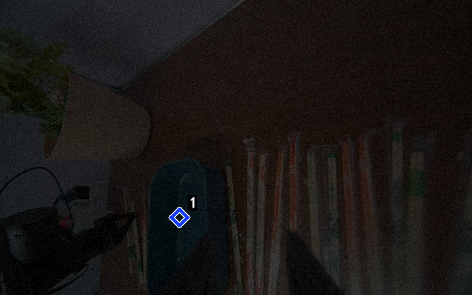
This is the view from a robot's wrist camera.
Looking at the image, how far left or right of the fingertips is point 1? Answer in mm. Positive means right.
-148
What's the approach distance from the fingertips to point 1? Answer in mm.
212
